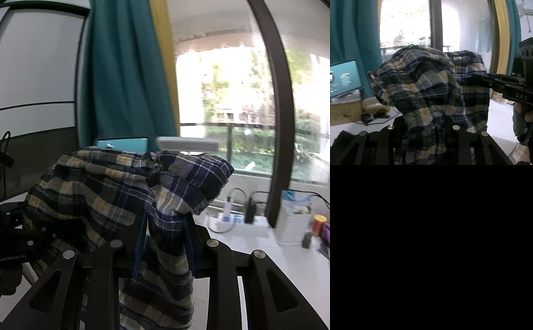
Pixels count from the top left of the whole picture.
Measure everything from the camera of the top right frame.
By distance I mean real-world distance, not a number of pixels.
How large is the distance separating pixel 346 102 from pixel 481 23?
119.6 cm

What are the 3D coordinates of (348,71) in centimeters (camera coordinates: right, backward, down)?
(-38.3, -31.4, -5.5)

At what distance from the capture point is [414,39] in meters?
0.647

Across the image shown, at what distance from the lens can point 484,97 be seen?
145 millimetres

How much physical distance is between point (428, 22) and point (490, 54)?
654 millimetres

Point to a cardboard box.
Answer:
(339,112)

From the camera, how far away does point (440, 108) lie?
88 mm

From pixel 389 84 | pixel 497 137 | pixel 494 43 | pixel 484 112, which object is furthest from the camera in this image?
pixel 494 43

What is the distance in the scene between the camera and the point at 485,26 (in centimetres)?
74.9

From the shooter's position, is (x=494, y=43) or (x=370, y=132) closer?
(x=370, y=132)

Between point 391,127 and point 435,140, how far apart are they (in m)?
0.039

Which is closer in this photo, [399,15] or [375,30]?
[375,30]

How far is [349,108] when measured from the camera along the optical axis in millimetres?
276

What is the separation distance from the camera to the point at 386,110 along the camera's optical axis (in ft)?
1.318

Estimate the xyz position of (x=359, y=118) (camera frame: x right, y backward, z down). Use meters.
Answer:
(-0.318, -0.316, 0.161)

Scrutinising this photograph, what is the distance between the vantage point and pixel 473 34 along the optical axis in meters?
0.772

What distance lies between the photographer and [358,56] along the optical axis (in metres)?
0.373

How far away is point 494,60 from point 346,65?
111.0 centimetres
